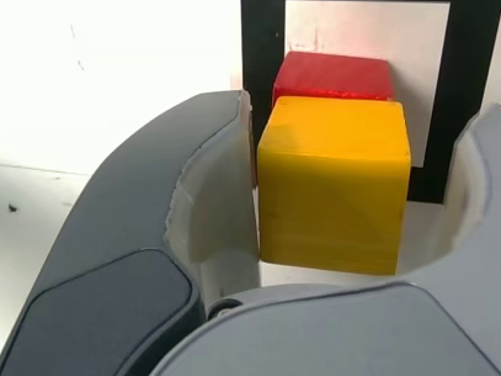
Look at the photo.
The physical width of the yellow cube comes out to 1.5 inches.
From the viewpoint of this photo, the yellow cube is 4.9 inches away.
